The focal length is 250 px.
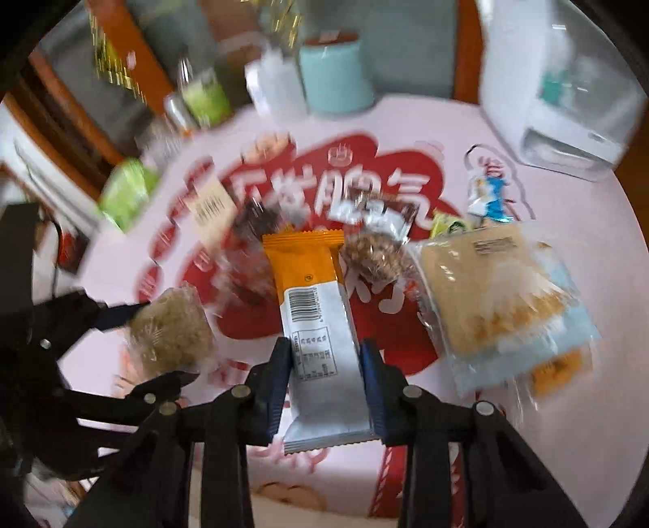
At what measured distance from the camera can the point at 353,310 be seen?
21.4 cm

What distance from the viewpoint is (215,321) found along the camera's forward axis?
9.18 inches

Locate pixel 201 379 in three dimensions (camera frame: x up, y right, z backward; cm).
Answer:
(-10.0, -12.4, -21.2)

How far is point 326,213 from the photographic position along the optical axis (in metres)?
0.258

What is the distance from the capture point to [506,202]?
22.5cm

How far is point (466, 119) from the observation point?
0.291 meters

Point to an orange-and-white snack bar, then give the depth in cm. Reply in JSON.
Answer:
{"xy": [308, 276], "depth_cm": 14.4}

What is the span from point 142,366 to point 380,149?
1.114 ft

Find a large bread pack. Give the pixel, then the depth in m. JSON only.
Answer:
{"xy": [486, 293], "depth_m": 0.147}

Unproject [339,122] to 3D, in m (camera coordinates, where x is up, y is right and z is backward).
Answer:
(0.238, 0.021, -0.323)

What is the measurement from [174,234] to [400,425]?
345mm

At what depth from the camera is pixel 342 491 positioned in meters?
0.153

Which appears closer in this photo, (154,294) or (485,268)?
(485,268)

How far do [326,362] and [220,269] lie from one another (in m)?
0.193

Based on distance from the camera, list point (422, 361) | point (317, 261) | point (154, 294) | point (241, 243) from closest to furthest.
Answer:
1. point (317, 261)
2. point (422, 361)
3. point (241, 243)
4. point (154, 294)

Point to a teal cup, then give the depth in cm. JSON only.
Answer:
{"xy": [334, 77], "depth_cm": 26.5}

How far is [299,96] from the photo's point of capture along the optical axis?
31.4 centimetres

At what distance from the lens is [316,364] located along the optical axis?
11.1cm

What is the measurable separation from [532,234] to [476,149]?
176mm

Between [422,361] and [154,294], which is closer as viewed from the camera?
[422,361]

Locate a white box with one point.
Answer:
(559, 101)
